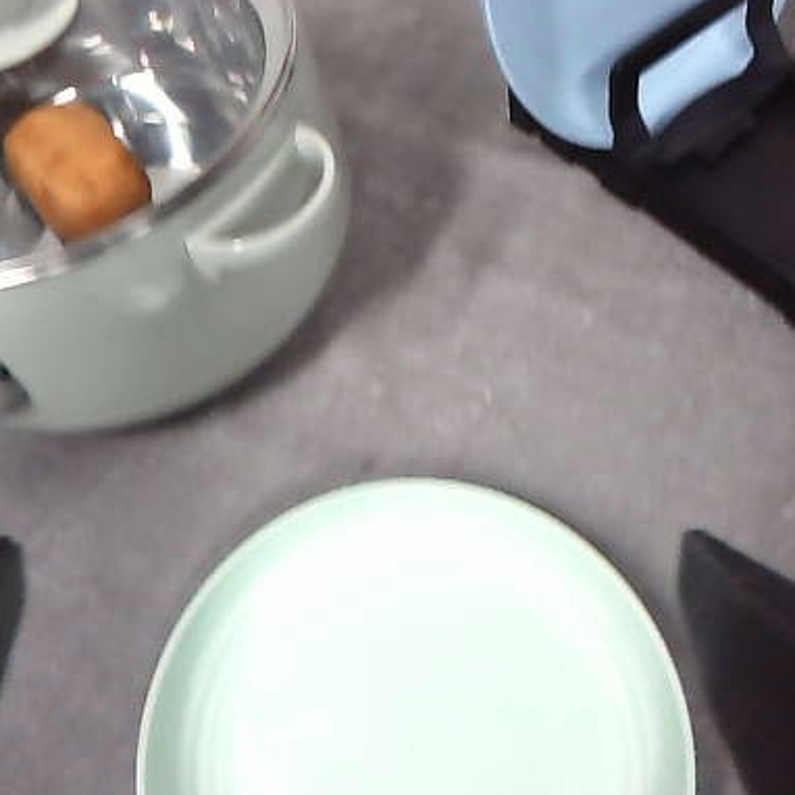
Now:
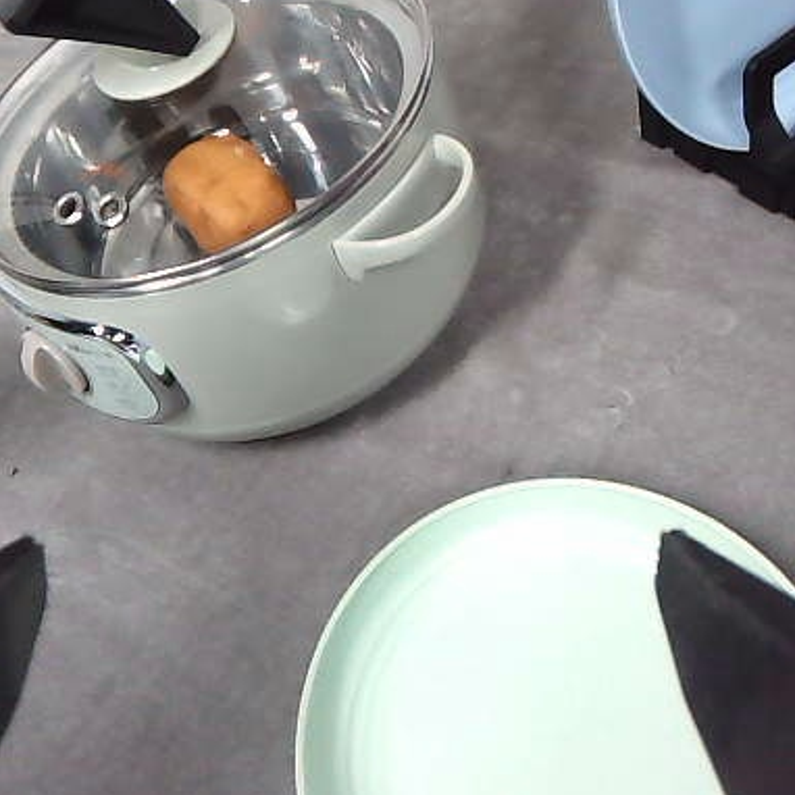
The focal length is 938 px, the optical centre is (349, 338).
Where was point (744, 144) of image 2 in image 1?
[607, 141]
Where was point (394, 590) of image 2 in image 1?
[246, 594]
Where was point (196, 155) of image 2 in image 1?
[39, 127]
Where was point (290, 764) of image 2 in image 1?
[134, 775]
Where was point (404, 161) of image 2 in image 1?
[264, 152]
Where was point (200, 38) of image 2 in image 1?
[39, 6]
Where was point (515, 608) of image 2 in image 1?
[366, 612]
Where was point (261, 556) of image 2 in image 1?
[109, 555]
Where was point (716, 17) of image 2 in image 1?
[586, 8]
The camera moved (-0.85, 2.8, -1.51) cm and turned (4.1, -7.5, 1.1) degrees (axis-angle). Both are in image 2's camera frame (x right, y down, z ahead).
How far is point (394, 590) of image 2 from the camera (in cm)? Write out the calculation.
In image 1: (246, 594)
Lens distortion: small
Corrected for the turn = (246, 594) rotated by (-4.1, 7.5, -1.1) degrees = (374, 667)
Parallax in y = 667 - 590 = 77 px
Pixels from centre = 667 - 338 = 329 px
Depth = (focal length · move down - pixels from centre · move ahead) / parallax = (938 · 2.8 - 329 · (-1.51)) / 77 = (2626.4 - (-496.79)) / 77 = 3123.19 / 77 = 40.6 cm
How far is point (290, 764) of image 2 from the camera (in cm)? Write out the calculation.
In image 1: (134, 775)
Lens distortion: small
Corrected for the turn = (134, 775) rotated by (-4.1, 7.5, -1.1) degrees = (264, 852)
Parallax in y = 852 - 764 = 88 px
Pixels from centre = 852 - 338 = 514 px
Depth = (focal length · move down - pixels from centre · move ahead) / parallax = (938 · 2.8 - 514 · (-1.51)) / 88 = (2626.4 - (-776.14)) / 88 = 3402.54 / 88 = 38.7 cm
